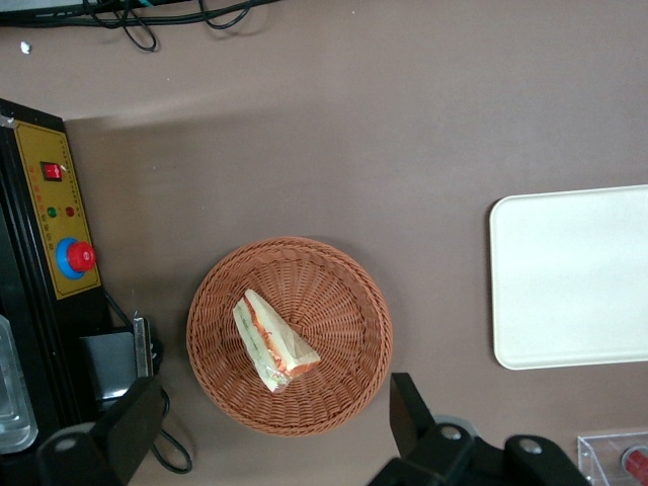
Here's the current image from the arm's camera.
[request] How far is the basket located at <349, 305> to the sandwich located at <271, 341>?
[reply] 13.6 centimetres.
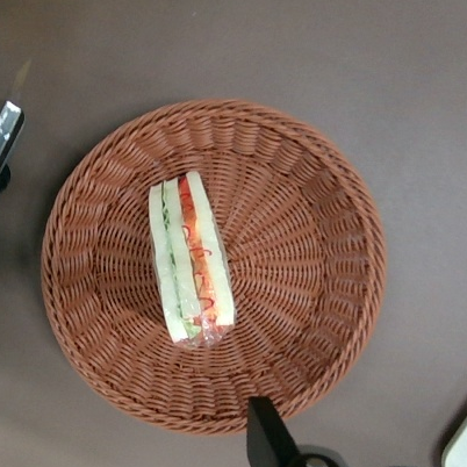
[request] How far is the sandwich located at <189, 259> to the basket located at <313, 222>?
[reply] 13.9 centimetres.
